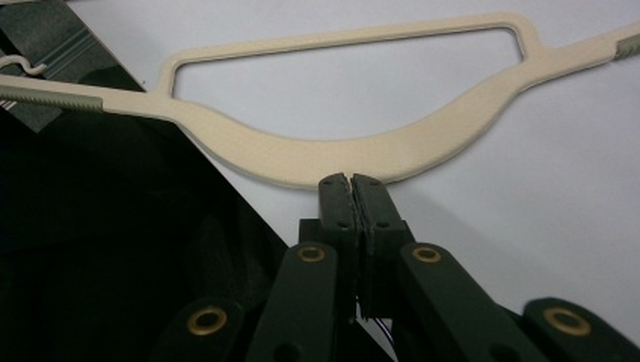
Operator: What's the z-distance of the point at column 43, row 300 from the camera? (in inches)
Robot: about 5.1 inches
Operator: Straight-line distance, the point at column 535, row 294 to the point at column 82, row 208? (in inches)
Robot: about 8.0 inches
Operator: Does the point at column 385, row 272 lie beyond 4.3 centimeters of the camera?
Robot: yes
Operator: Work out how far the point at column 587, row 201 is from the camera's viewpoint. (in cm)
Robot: about 10.3 centimeters
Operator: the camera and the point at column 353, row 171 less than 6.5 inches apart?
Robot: yes
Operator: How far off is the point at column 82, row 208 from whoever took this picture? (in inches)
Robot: about 6.8 inches
